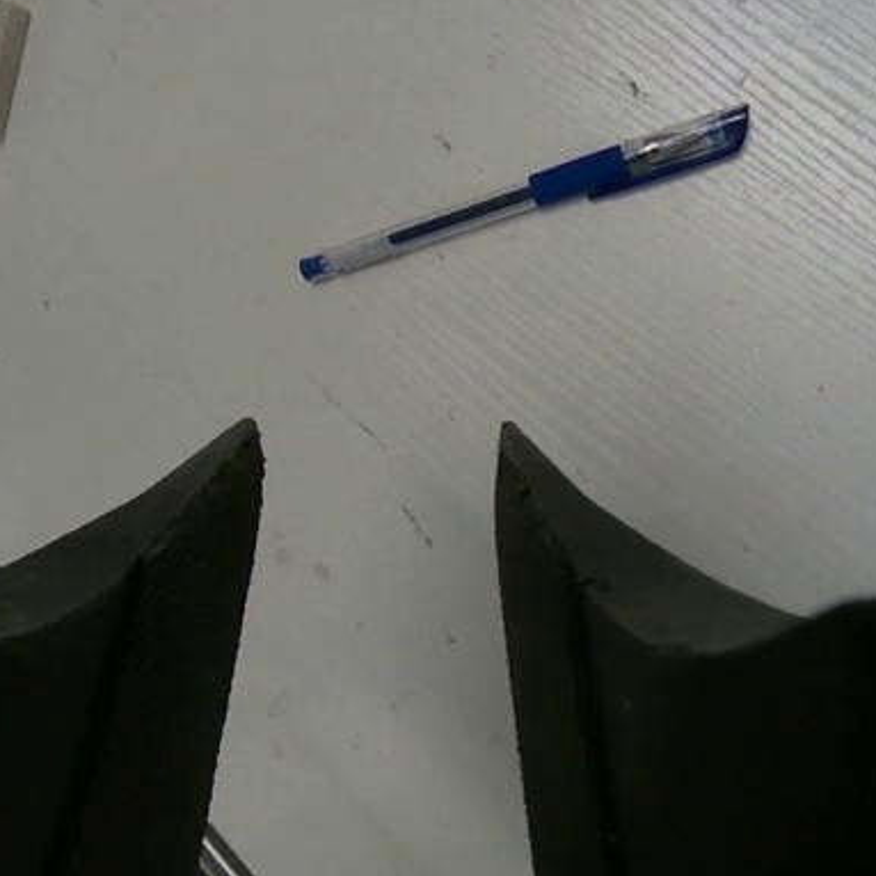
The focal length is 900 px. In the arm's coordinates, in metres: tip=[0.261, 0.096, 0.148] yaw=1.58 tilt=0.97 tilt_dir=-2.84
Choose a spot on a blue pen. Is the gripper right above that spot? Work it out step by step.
Blue pen: pixel (680, 147)
Going straight down, the gripper lands at: (567, 409)
Offset right in the picture ≈ 0.034 m
Offset up in the picture ≈ 0.077 m
Picture right, in the arm's axes = (cos(yaw), sin(yaw)) = (cos(1.58), sin(1.58)) = (-0.009, 1.000)
Picture up, in the arm's axes = (-sin(yaw), cos(yaw)) = (-1.000, -0.009)
Move = offset right × picture right + offset up × picture up = 0.034 × (-0.009, 1.000) + 0.077 × (-1.000, -0.009) = (-0.077, 0.033) m
New position = tip + move = (0.261, 0.096) + (-0.077, 0.033) = (0.184, 0.129) m
Distance to move = √((-0.077)² + 0.033²) = 0.084 m
Lined up (within 0.02 m)? 0.084 ≥ 0.02, so no
